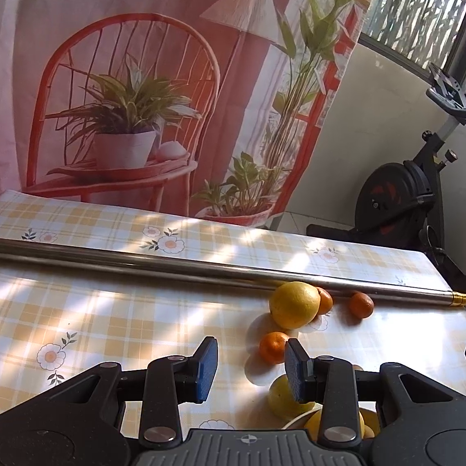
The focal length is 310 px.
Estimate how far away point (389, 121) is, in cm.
130.7
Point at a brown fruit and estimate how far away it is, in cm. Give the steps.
Pixel: (361, 304)
Edge pixels: (353, 315), (369, 296)
Apparent size = sqrt((369 - 353)**2 + (315 - 296)**2) = 25 px
True size ~ 3.5 cm
Distance from the camera = focal length * true size / apparent size = 310 * 3.5 / 25 = 43.4 cm
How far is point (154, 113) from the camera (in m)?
0.54
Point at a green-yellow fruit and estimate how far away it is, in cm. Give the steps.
Pixel: (295, 302)
Edge pixels: (270, 307), (320, 303)
Apparent size = sqrt((320 - 270)**2 + (307 - 303)**2) = 50 px
True size ~ 5.9 cm
Distance from the camera = focal length * true size / apparent size = 310 * 5.9 / 50 = 36.6 cm
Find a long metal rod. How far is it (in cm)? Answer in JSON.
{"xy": [192, 271], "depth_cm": 36.4}
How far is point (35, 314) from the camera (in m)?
0.27
